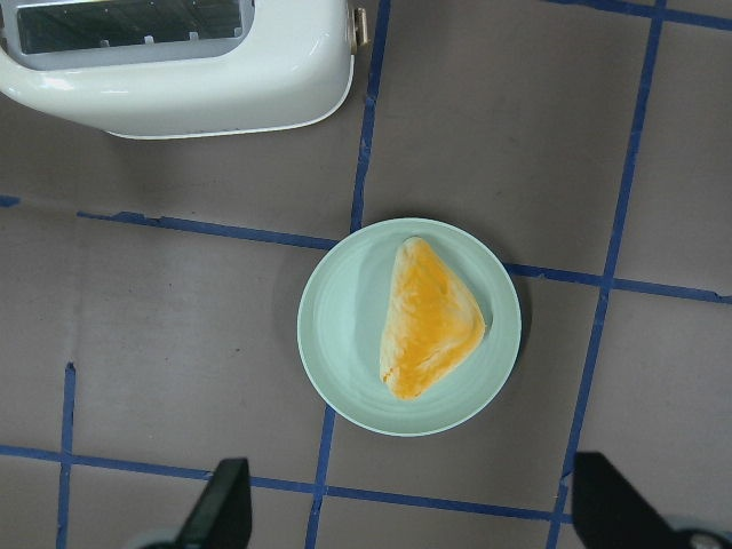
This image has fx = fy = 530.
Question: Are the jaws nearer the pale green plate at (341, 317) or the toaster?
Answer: toaster

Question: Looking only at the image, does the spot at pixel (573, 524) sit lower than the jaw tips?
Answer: yes

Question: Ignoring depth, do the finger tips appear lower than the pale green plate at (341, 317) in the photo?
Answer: yes

